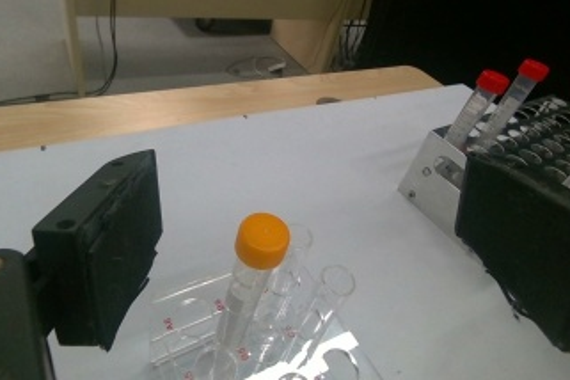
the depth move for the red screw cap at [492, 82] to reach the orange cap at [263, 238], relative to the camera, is closer
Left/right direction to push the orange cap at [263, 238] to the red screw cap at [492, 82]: right.
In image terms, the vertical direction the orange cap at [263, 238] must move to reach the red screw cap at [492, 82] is up.
